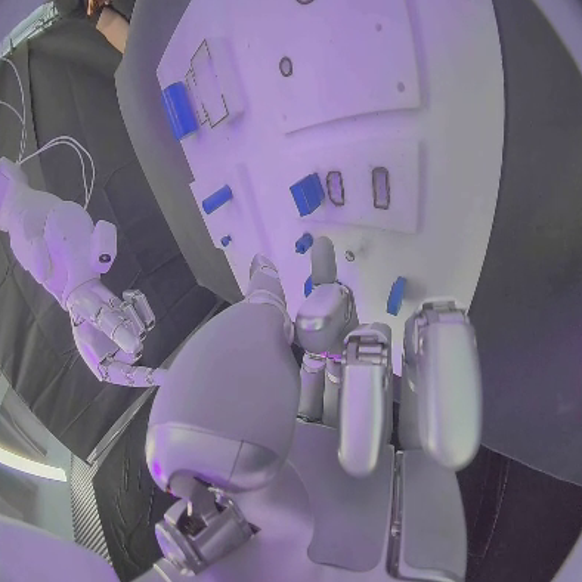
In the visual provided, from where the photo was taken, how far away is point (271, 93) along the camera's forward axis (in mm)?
137

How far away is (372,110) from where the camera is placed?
0.10 metres

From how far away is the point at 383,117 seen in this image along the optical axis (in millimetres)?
102

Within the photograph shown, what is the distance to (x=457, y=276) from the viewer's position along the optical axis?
118 mm

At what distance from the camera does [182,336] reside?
1236 millimetres

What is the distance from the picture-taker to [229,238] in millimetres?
294

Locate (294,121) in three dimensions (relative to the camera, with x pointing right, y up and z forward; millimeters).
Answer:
(3, 107, 137)

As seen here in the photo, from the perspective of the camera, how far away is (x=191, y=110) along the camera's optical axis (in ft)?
0.65

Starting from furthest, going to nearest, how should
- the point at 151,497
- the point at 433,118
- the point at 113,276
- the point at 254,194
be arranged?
the point at 113,276
the point at 151,497
the point at 254,194
the point at 433,118

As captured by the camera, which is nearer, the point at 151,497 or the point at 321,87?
the point at 321,87

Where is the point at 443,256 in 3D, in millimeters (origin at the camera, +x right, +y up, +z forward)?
(111, 22, 120)

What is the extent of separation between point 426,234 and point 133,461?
1.27 m

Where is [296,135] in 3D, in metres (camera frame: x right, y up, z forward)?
(0.005, 0.105, 0.150)

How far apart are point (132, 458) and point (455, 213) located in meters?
1.31

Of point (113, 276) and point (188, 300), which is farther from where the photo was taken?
point (188, 300)

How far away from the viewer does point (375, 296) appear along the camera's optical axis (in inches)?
7.38

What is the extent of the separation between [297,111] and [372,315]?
0.559 ft

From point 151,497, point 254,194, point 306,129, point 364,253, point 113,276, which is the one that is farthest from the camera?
point 113,276

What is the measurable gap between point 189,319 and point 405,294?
138.3 cm

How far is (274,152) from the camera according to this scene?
17.3 centimetres

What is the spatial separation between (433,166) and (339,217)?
0.08 m

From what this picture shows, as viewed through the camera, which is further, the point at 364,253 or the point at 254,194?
the point at 254,194

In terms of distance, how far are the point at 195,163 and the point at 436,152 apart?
313 mm
